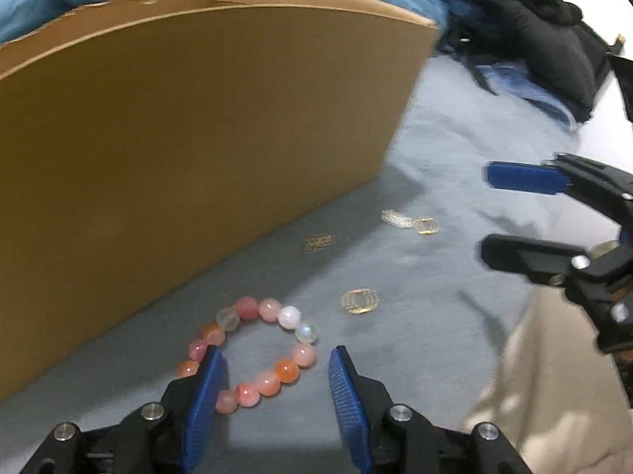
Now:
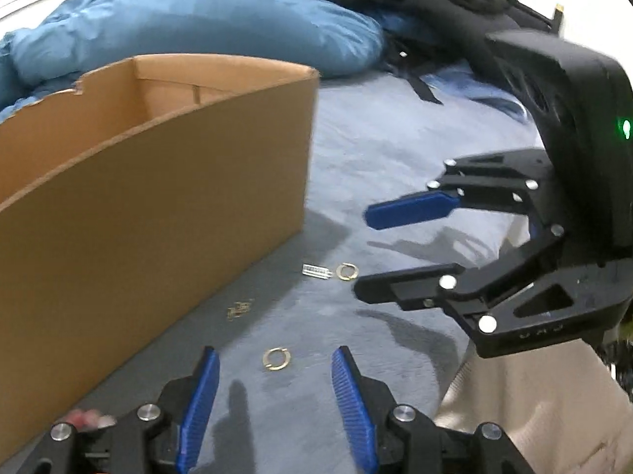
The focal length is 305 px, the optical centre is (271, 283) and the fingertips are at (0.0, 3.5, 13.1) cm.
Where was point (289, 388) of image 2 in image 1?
[370, 335]
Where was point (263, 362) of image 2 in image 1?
[342, 303]
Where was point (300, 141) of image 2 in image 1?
[403, 84]
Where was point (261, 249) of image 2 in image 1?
[338, 188]
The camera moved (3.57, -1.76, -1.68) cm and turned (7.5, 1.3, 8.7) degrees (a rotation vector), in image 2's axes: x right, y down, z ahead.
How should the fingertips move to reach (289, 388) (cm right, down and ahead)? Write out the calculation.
Same point in image 1: (370, 335)
Lens distortion: small
Corrected for the turn = (370, 335) rotated by (-7.5, -1.3, -8.7) degrees = (375, 361)
Shift in x = 375 - 289 = 86 px
Pixels from centre = 375 - 271 = 104 px
Depth = (focal length * move right - pixels from centre * move ahead) / shift = (305 * 3.57 - 104 * (-1.68)) / 86 = (1088.85 - (-174.72)) / 86 = 1263.57 / 86 = 14.7 cm
Right of the camera ≈ 0.9 cm
Down from the camera ≈ 5.3 cm
From the fingertips = (right, down, depth) - fingertips = (0.9, 5.3, 14.7) - (0.0, 3.5, 13.1) = (0.9, 1.8, 1.6) cm
Would closing now pinch that exact spot? no
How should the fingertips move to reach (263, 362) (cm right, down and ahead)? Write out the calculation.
Same point in image 1: (342, 303)
Lens distortion: small
Corrected for the turn = (342, 303) rotated by (-7.5, -1.3, -8.7) degrees = (341, 333)
Shift in x = 341 - 263 = 78 px
Pixels from centre = 341 - 271 = 70 px
Depth = (focal length * move right - pixels from centre * move ahead) / shift = (305 * 3.57 - 70 * (-1.68)) / 78 = (1088.85 - (-117.6)) / 78 = 1206.45 / 78 = 15.5 cm
Right of the camera = (x - centre x) * depth / focal length = (263 - 271) * 15.5 / 305 = -0.4 cm
Down from the camera = (y - centre y) * depth / focal length = (362 - 283) * 15.5 / 305 = 4.0 cm
From the fingertips = (right, down, depth) - fingertips = (-0.4, 4.0, 15.5) - (0.0, 3.5, 13.1) = (-0.4, 0.5, 2.4) cm
Would closing now pinch that exact spot? no
